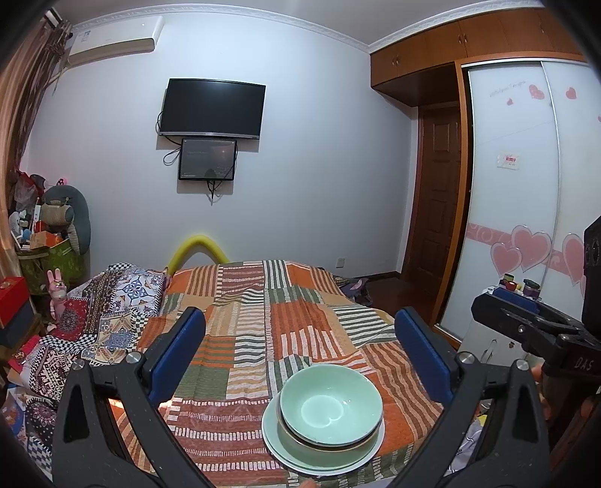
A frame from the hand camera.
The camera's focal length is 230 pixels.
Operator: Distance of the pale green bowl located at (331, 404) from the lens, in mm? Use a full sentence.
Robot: From the viewpoint of this photo, the pale green bowl located at (331, 404) is 301 mm away.
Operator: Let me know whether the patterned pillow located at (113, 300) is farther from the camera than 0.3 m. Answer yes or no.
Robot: Yes
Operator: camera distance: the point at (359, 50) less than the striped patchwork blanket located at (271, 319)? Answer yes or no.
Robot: No
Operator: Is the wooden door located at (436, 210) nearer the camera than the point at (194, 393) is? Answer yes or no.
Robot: No
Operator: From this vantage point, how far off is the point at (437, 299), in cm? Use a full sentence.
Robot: In this image, the depth of the point at (437, 299) is roughly 140.0 cm.
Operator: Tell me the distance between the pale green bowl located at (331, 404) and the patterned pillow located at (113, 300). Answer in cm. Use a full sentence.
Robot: As the crow flies, the pale green bowl located at (331, 404) to the patterned pillow located at (113, 300) is 81.7 cm.
